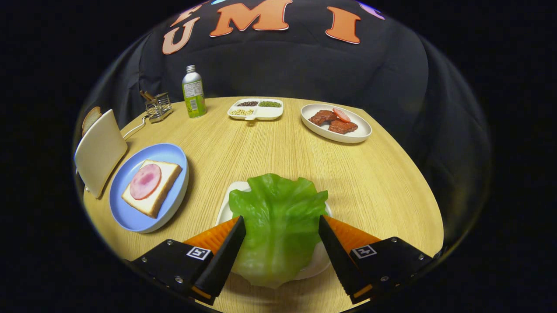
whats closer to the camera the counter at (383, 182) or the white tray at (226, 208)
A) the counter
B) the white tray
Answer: B
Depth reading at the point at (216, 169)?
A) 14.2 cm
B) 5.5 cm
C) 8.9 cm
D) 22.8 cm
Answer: D
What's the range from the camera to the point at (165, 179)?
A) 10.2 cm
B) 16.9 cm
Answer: B
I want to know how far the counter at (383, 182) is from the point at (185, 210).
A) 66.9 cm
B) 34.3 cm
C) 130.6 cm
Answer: B
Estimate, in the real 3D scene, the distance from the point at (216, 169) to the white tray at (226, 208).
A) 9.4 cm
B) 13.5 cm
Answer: A
